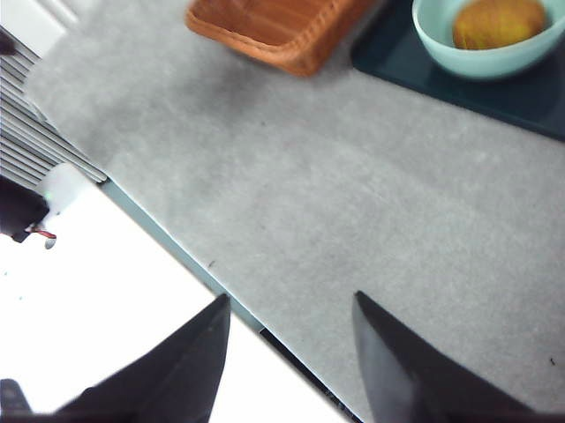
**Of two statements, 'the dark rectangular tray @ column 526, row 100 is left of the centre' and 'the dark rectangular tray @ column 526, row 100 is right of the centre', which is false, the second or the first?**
The first.

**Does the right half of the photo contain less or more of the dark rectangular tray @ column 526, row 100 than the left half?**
More.

